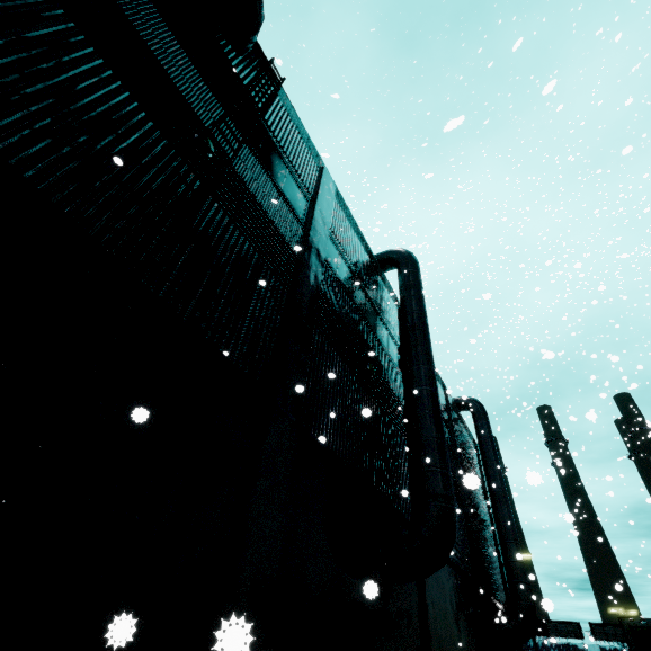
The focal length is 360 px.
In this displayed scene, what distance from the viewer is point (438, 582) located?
12250 millimetres

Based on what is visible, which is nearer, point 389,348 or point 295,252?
point 295,252

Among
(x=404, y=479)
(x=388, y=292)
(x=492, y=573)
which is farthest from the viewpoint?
(x=492, y=573)

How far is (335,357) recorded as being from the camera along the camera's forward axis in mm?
9902

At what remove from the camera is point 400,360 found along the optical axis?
15970 millimetres

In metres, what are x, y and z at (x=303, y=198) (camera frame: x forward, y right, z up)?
(11.42, -0.70, 4.09)

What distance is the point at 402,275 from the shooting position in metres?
15.2

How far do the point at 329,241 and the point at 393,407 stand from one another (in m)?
6.37

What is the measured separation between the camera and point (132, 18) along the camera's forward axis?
6.20 meters

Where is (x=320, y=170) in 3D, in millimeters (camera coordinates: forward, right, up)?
(13010, -179, 5701)

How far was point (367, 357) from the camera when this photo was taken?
40.2 feet

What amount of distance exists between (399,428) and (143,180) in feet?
36.4

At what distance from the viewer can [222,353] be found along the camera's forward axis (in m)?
5.98

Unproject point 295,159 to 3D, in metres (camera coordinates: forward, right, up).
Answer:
(11.42, -0.96, 5.38)

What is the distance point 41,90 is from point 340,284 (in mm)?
8719

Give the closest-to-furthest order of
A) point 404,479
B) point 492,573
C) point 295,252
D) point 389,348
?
point 295,252
point 404,479
point 389,348
point 492,573

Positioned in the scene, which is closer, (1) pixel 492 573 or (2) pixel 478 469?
(1) pixel 492 573

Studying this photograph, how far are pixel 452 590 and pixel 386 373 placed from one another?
7.99 metres

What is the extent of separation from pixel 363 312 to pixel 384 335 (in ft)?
7.21

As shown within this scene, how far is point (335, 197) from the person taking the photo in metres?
14.1

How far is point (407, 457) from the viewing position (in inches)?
511

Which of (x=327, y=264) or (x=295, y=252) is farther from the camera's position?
(x=327, y=264)

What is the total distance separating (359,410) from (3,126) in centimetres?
921
